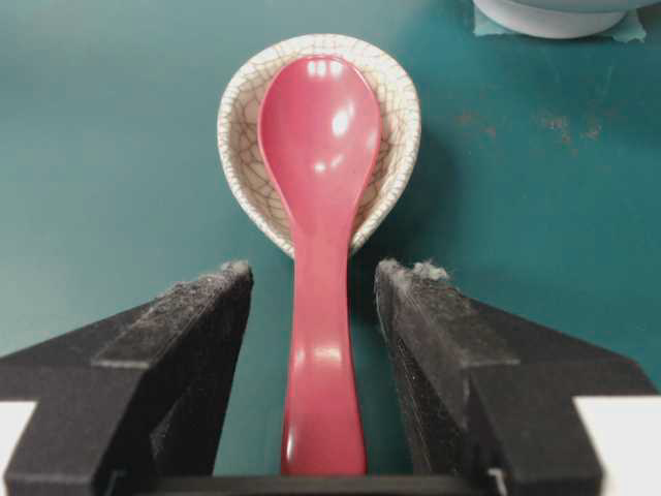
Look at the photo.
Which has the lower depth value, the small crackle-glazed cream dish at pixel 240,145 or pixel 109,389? Pixel 109,389.
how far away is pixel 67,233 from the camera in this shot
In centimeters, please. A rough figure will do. It's about 21 centimetres away.
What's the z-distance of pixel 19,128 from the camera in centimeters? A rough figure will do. Roughly 24 centimetres from the viewpoint.
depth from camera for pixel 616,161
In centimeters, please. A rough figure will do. Roughly 22 centimetres from the viewpoint.
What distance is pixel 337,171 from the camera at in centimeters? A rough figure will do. Somewhere near 20 centimetres.
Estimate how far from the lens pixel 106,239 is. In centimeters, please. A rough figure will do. I'd say 21 centimetres.
